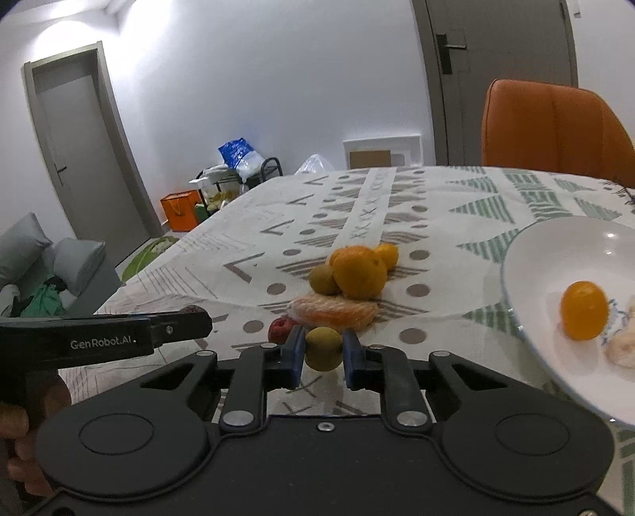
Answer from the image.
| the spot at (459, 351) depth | 171mm |
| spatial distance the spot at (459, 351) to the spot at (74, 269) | 1567mm |
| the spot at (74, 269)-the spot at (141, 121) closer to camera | The spot at (74, 269) |
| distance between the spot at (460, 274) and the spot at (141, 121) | 2856mm |
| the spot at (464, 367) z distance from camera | 78mm |
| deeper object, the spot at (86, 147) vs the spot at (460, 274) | The spot at (86, 147) |
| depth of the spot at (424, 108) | 1403mm |
